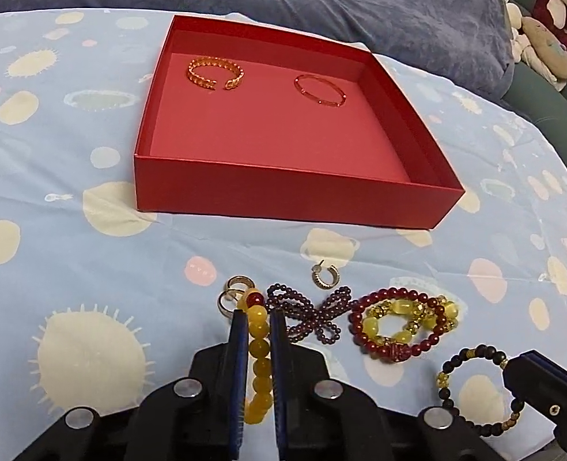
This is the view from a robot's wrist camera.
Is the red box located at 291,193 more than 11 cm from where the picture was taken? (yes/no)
Yes.
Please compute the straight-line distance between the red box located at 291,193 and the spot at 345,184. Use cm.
The distance is about 3.5 cm.
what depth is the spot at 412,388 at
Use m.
The depth is 0.199 m.
